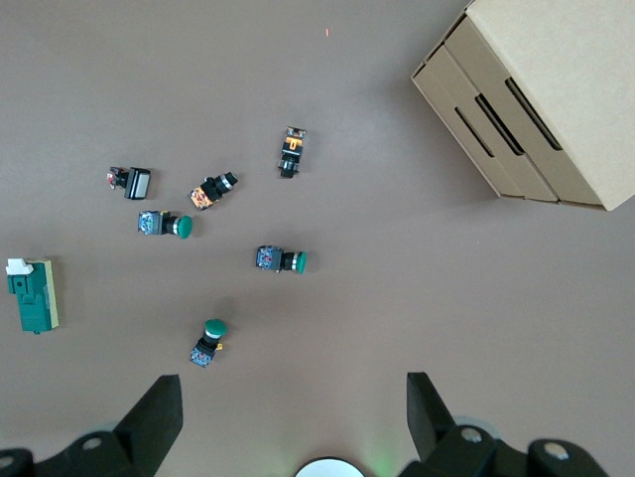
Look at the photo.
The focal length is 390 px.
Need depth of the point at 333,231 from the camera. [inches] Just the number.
25.3
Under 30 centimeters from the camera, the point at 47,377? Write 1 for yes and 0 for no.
0
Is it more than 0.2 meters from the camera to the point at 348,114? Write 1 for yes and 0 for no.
1
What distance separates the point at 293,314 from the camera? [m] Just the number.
0.670
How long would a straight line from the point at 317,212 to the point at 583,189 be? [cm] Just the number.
37.1
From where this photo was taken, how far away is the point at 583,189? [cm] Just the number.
39.1
